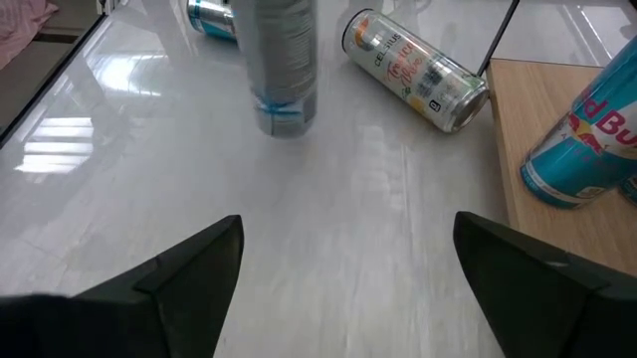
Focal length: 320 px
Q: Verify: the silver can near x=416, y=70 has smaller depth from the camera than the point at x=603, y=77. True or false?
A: false
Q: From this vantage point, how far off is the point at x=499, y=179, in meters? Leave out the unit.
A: 0.294
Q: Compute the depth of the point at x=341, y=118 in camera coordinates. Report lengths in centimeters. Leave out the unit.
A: 33.8
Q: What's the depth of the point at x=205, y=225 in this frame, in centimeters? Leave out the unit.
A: 27.5
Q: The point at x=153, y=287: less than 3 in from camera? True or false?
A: true
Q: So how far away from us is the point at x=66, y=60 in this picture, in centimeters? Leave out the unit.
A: 39.9
